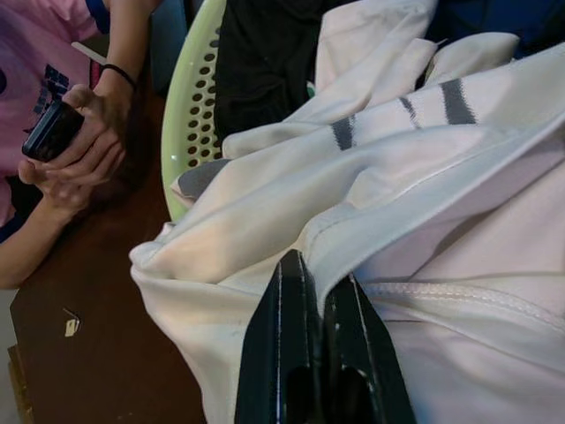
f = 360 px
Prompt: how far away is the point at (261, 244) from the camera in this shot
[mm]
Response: About 126 mm.

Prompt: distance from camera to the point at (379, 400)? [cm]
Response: About 6.0 cm.

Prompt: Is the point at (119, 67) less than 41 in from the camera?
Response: Yes.

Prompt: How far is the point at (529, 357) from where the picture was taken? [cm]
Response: About 9.3 cm.

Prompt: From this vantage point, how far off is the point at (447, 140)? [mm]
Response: About 112 mm.

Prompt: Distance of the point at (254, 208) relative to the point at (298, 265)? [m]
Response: About 0.034 m.

